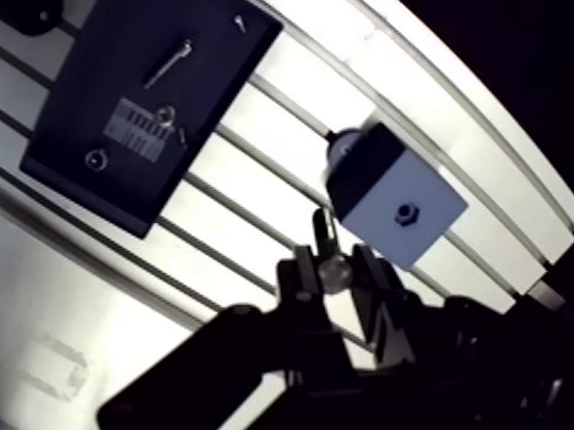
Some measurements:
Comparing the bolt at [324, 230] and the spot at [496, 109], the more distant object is the spot at [496, 109].
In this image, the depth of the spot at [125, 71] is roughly 34.1 cm.
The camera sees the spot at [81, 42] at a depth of 31.6 cm.
